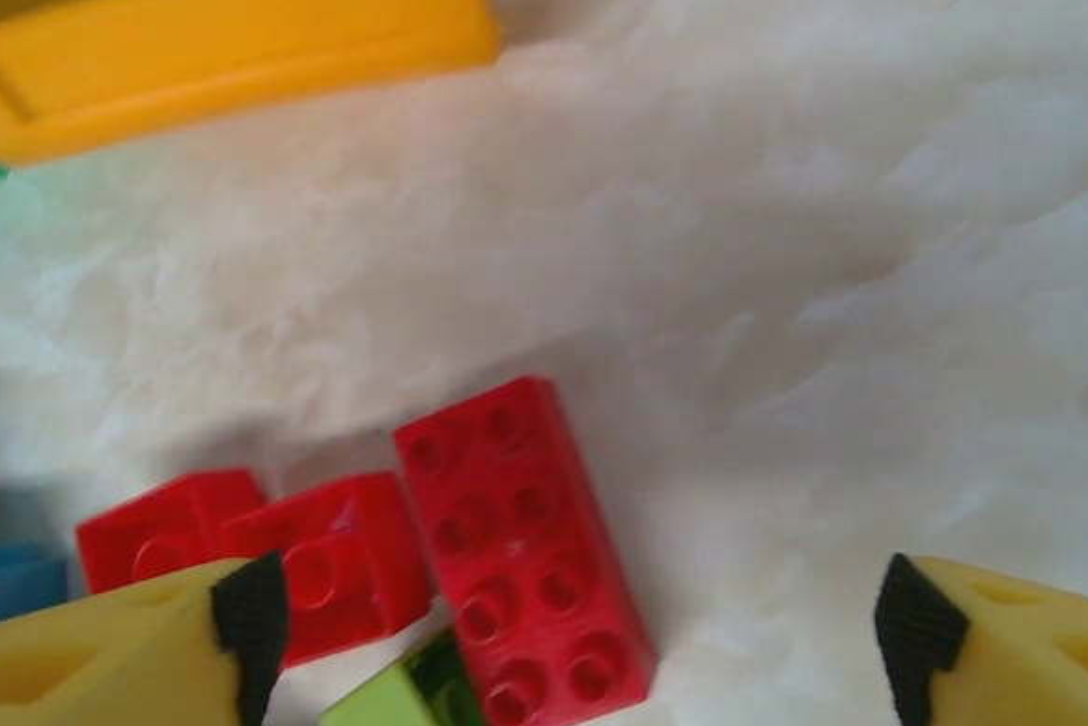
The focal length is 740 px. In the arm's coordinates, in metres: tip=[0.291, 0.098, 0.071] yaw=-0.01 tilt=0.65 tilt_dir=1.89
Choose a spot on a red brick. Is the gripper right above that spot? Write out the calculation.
Red brick: at (519, 553)
Going straight down, the gripper lands at: (650, 533)
Offset right in the image: about -0.022 m
Offset up in the image: about -0.001 m
Image right, in the arm's axes = (cos(yaw), sin(yaw)) = (cos(-0.01), sin(-0.01)) = (1.000, -0.010)
Image up, in the arm's axes = (-sin(yaw), cos(yaw)) = (0.010, 1.000)
Move = offset right * image right + offset up * image up = -0.022 * (1.000, -0.010) + (-0.001) * (0.010, 1.000) = (-0.022, -0.001) m
New position = tip + move = (0.291, 0.098) + (-0.022, -0.001) = (0.269, 0.097) m
Length of the move = sqrt((-0.022)^2 + (-0.001)^2) = 0.022 m
Lined up (within 0.02 m)? 0.022 >= 0.02, so no
